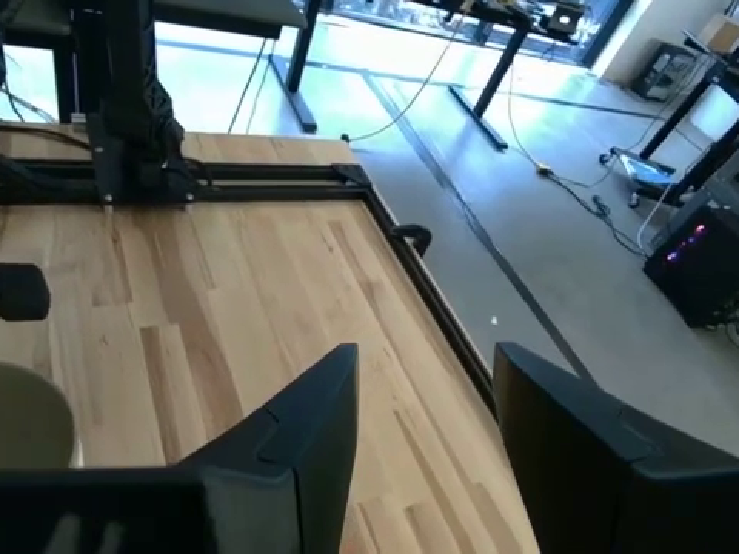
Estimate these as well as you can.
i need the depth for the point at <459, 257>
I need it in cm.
The depth is 247.5 cm.
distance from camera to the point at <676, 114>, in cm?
Roughly 369.0 cm from the viewpoint.
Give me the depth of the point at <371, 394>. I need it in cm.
64.7 cm, roughly.
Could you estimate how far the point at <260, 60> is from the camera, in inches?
The point at <260, 60> sits about 127.3 in away.
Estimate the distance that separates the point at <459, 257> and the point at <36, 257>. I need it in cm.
About 204.4 cm apart.
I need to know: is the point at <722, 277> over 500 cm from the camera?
no
